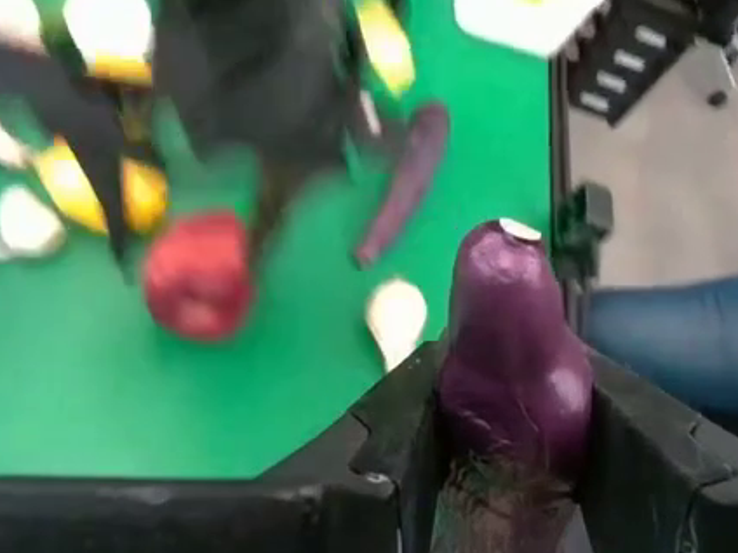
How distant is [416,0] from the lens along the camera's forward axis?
22.41 inches

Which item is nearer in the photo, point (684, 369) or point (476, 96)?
point (476, 96)

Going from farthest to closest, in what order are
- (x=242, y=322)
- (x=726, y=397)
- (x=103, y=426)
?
(x=726, y=397), (x=242, y=322), (x=103, y=426)

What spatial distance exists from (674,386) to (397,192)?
2.155ft

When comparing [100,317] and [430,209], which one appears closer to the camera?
[100,317]

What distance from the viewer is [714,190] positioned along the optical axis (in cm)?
192.9

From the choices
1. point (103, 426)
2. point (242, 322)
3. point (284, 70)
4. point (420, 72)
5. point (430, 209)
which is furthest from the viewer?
point (420, 72)

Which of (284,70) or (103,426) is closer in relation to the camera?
(284,70)

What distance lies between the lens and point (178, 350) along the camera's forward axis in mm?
346

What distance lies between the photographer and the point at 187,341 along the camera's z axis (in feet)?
1.146

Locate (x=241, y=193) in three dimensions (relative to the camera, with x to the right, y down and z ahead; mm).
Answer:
(-88, -58, 408)

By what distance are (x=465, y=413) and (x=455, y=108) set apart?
466 millimetres

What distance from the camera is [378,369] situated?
371 millimetres

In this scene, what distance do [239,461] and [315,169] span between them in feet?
0.557

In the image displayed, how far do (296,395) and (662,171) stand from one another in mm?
1939

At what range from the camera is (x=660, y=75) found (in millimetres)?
779

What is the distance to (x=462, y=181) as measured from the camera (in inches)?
18.51

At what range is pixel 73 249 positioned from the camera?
35.8 cm

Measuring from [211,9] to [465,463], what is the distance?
0.191 metres

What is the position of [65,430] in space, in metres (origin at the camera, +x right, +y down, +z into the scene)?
(-0.157, 0.080, 0.313)

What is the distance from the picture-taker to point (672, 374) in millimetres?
817

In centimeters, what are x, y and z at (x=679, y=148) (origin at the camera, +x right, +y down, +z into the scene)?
(116.6, -48.2, 198.5)
